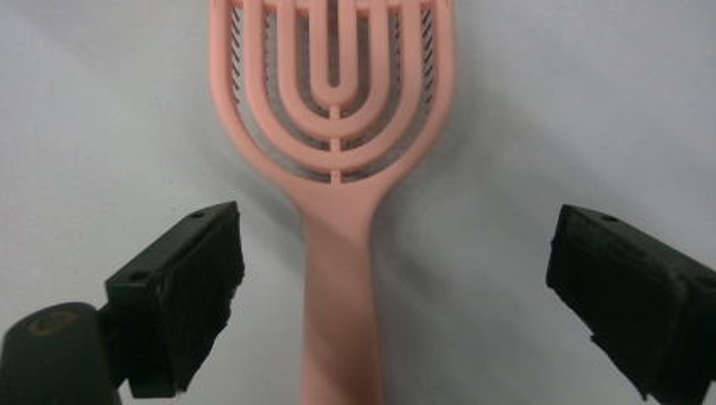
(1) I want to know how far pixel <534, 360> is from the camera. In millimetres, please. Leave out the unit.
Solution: 135
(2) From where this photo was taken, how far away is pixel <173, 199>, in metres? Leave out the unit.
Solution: 0.137
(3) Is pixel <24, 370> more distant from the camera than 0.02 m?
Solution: Yep.
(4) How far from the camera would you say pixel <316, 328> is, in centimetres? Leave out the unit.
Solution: 11.1
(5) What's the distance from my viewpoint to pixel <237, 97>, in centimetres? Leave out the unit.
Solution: 14.0
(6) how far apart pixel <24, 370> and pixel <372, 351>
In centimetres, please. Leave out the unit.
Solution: 8.2
